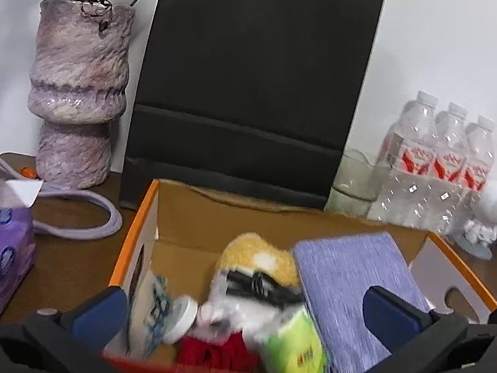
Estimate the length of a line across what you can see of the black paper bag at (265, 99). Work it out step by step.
Physical span ≈ 24.7 cm
Edges: (141, 69), (351, 121)
Span in pixels = √((351 − 141)² + (121 − 69)²) = 216 px
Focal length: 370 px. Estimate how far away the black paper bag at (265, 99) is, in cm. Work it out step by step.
Depth = focal length × physical span / span in pixels = 370 × 24.7 / 216 = 42.3 cm
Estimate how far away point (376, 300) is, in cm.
12.7
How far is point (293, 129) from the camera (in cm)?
42.5
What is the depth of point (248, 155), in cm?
43.7
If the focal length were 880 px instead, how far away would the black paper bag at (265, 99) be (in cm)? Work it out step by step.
Depth = focal length × physical span / span in pixels = 880 × 24.7 / 216 = 100.6 cm
